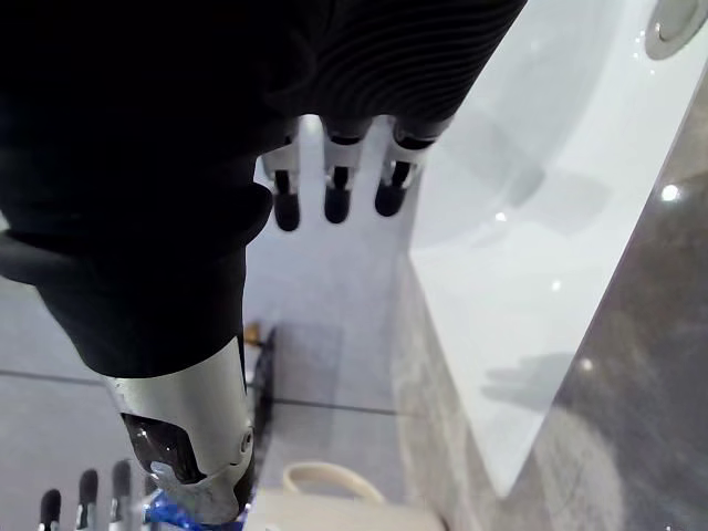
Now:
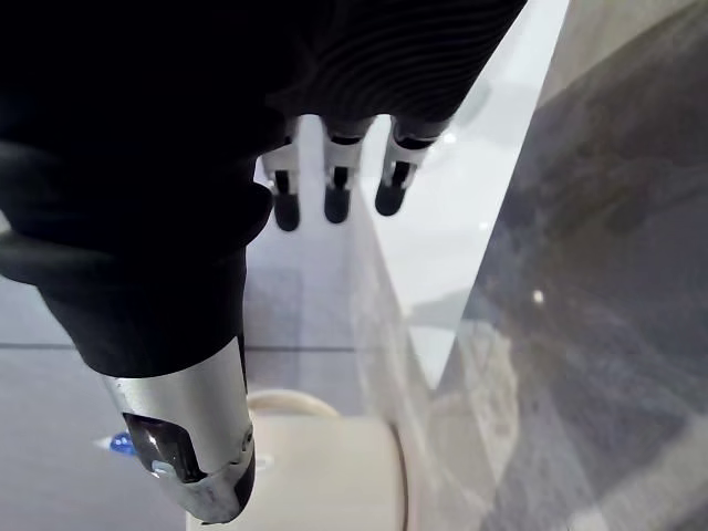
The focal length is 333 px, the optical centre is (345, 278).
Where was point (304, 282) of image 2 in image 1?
[345, 339]
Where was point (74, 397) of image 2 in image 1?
[113, 437]
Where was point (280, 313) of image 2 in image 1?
[318, 368]
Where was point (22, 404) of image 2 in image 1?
[64, 439]
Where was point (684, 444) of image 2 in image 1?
out of view
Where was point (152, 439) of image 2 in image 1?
on the gripper
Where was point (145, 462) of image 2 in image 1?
on the gripper
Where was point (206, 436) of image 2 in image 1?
on the gripper
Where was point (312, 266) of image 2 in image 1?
[354, 323]
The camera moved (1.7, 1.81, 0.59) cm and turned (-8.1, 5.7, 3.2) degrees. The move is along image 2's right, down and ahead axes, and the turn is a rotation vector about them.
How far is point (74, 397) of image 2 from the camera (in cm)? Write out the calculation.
Same point in image 1: (113, 437)
Lens distortion: small
With the camera's turn undone = (113, 437) rotated by (8.1, -5.7, -3.2) degrees = (85, 405)
Shift in x = 85 - 74 = 11 px
Pixels from centre = 85 - 345 = -260 px
Depth = (focal length * move right - pixels from centre * move ahead) / shift = (333 * 1.7 - (-260) * 0.59) / 11 = (566.1 - (-153.4)) / 11 = 719.5 / 11 = 65.4 cm
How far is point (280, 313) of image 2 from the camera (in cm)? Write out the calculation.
Same point in image 1: (318, 368)
Lens distortion: small
With the camera's turn undone = (318, 368) rotated by (8.1, -5.7, -3.2) degrees = (289, 322)
Shift in x = 289 - 280 = 9 px, too small to triangulate
Depth ~ 65.0 cm
